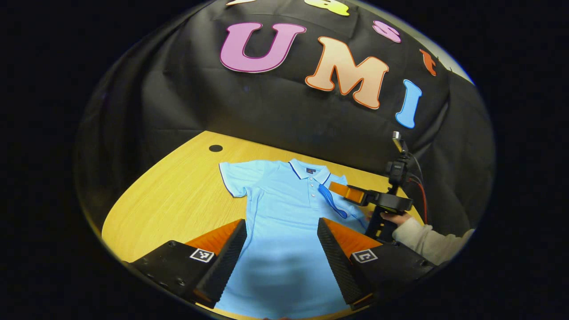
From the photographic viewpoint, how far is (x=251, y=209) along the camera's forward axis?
318 millimetres

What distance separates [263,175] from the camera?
0.44 metres

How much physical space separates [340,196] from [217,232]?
406 millimetres

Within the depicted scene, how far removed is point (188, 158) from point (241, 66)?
42.6 centimetres

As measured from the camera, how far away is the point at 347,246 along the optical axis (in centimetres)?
8.7

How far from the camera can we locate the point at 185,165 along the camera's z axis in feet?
1.23

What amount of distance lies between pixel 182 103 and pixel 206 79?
173 millimetres

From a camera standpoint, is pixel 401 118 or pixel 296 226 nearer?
pixel 296 226

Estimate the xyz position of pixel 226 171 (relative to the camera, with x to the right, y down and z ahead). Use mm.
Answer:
(-177, 29, 402)

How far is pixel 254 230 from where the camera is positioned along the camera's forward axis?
0.886 feet

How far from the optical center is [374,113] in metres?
0.47

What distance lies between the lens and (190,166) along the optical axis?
0.38 m

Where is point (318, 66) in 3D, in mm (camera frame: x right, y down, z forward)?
(123, -399, 394)

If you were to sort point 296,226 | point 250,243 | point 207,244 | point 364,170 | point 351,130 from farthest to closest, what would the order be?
point 364,170, point 351,130, point 296,226, point 250,243, point 207,244

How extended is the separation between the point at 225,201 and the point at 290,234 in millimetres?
179

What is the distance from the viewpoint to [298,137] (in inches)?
22.47

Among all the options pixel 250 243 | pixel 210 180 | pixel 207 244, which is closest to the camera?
pixel 207 244

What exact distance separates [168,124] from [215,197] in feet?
1.75

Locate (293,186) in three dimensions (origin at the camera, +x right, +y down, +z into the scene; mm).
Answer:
(26, 82, 430)

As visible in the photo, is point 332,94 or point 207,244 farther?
point 332,94

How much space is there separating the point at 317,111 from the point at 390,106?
0.35 meters

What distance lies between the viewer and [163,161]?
34.7 centimetres

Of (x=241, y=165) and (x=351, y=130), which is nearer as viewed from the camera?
(x=241, y=165)
